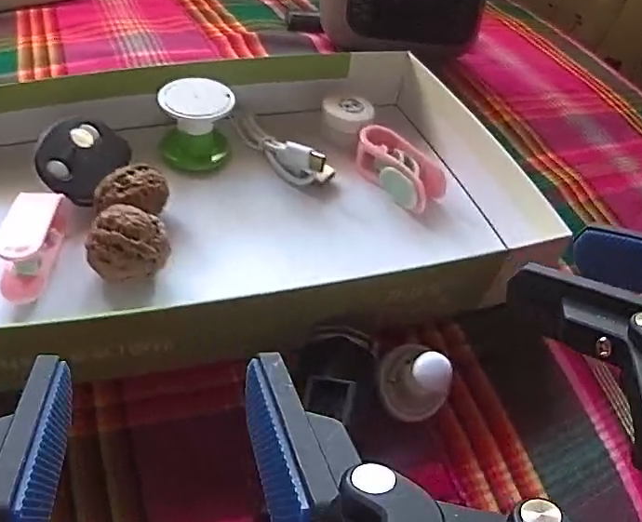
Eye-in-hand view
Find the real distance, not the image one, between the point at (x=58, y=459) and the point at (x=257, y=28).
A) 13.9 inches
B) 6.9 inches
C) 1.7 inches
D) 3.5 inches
A

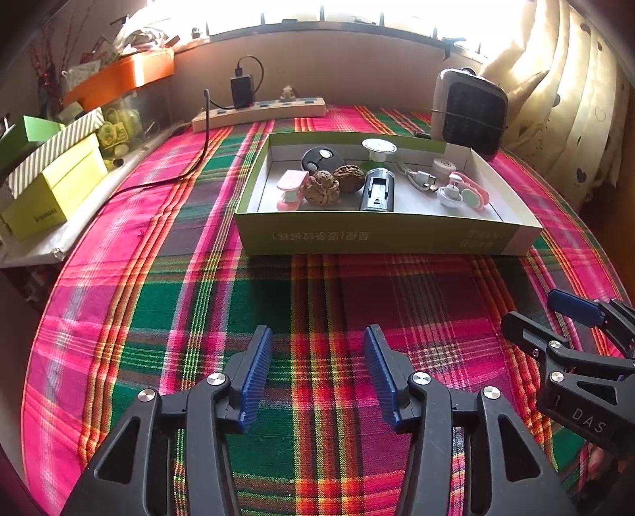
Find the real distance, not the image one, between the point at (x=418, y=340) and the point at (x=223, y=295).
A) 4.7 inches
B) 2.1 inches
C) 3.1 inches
A

